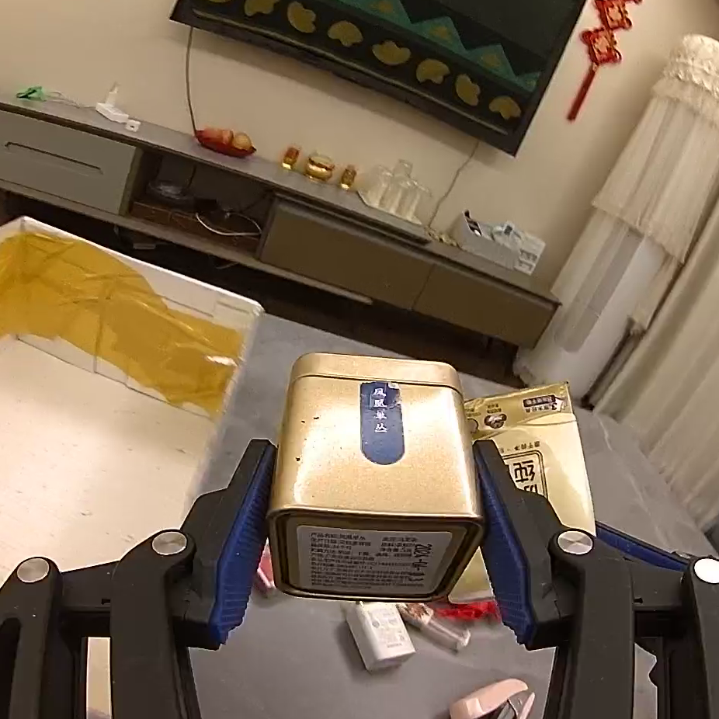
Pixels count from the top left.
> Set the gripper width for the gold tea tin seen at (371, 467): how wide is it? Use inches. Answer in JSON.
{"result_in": 1.7}
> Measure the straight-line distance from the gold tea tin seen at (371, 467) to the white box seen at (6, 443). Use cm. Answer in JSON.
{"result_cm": 31.7}
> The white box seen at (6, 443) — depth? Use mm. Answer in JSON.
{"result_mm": 264}
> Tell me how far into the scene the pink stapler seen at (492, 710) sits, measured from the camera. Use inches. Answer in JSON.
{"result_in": 8.6}
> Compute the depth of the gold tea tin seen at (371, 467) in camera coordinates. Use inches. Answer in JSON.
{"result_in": 3.9}
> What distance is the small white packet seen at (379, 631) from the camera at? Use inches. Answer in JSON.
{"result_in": 10.1}
